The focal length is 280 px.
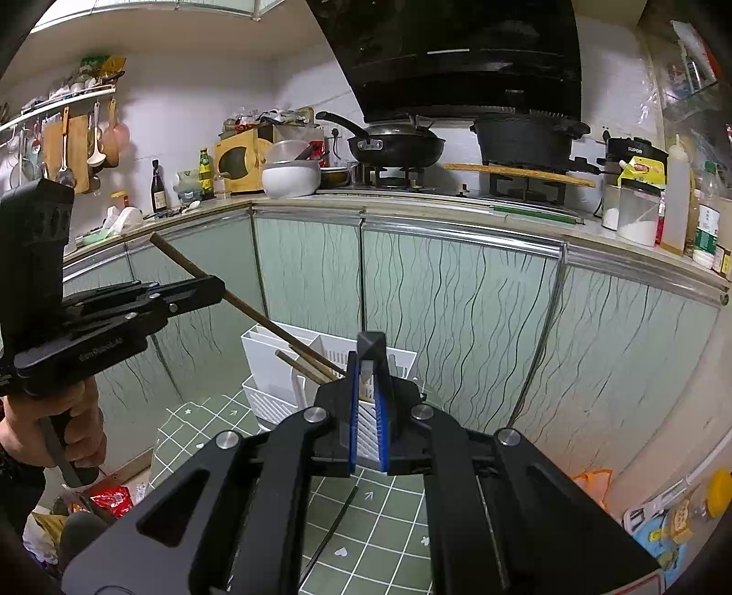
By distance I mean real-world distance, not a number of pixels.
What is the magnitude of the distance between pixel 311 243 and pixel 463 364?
51.0cm

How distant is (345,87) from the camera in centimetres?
110.7

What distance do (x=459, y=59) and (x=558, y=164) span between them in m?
0.50

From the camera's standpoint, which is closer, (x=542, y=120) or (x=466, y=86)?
(x=542, y=120)

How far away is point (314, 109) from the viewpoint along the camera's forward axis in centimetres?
124.8

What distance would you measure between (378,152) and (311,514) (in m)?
0.86

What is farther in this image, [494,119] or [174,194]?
[174,194]

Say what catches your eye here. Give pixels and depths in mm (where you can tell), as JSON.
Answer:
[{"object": "white utensil caddy", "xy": [269, 357]}, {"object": "green tiled floor", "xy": [393, 504], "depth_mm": 310}]

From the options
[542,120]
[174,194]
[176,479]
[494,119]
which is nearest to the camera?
[176,479]

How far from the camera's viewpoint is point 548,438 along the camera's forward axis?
0.52 meters

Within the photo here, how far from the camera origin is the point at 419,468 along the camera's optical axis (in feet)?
0.22

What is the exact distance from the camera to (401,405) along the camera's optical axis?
0.290 ft

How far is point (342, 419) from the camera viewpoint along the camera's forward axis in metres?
0.08

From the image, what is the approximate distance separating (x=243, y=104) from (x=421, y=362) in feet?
5.08

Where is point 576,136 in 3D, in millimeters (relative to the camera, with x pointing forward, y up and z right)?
(479, 400, 545)

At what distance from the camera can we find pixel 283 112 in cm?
97.6

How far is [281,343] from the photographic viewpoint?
36.6cm

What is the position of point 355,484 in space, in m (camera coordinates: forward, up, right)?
(0.343, -0.279, -0.012)
